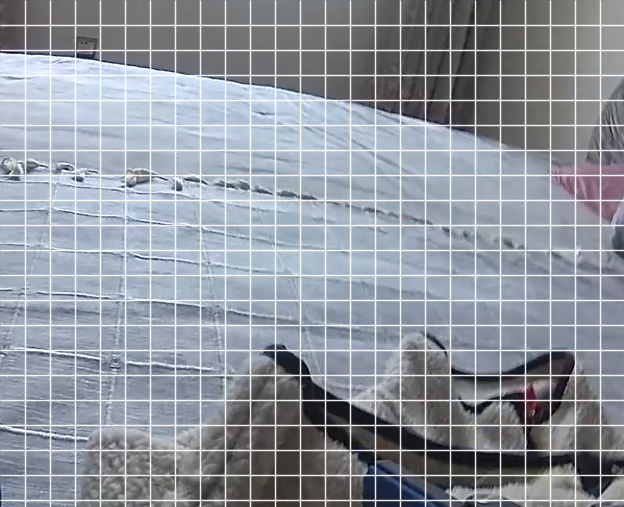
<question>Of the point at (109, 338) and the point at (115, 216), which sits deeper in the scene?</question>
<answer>the point at (115, 216)</answer>
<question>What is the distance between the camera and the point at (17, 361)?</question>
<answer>~12.0 inches</answer>
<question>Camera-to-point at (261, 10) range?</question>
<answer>~83.0 inches</answer>
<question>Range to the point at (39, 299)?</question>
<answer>~14.4 inches</answer>
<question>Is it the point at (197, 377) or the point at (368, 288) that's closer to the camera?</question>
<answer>the point at (197, 377)</answer>
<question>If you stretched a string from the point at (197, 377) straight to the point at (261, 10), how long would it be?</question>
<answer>~80.5 inches</answer>
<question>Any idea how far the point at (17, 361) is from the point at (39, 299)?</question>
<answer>~2.8 inches</answer>
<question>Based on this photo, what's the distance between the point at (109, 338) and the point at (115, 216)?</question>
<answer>~7.4 inches</answer>
